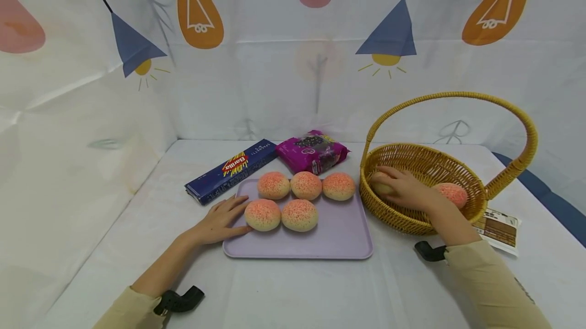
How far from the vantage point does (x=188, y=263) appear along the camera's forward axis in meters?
0.395

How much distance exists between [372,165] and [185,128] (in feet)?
1.912

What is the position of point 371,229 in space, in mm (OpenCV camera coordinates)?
(169, 155, 453)

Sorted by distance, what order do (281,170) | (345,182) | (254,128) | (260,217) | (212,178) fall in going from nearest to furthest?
(260,217) < (345,182) < (212,178) < (281,170) < (254,128)

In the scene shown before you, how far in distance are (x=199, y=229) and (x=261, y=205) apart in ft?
0.422

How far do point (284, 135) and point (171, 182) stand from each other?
351 mm

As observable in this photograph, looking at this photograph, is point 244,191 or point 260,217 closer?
point 260,217

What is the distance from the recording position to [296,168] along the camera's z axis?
0.546 meters

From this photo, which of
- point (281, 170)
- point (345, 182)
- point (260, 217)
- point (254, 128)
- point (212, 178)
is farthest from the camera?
point (254, 128)

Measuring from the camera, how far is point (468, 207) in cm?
44.6

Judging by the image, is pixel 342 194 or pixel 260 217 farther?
pixel 342 194

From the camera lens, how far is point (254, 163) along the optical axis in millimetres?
574

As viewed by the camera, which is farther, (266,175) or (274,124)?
(274,124)

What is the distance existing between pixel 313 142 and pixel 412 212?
11.86 inches

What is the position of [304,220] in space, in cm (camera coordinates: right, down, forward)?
(2.2, 11.9, 40.9)

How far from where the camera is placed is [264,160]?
1.957ft

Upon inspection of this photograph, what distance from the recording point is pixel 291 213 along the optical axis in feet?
1.356

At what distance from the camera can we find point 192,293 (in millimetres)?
349

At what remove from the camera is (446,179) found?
1.731 ft

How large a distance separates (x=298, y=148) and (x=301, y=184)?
0.139m

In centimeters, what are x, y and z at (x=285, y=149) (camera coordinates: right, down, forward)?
(-2.2, -4.9, 57.3)

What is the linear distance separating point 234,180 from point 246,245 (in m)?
0.188

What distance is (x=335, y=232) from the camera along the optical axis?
1.460 ft
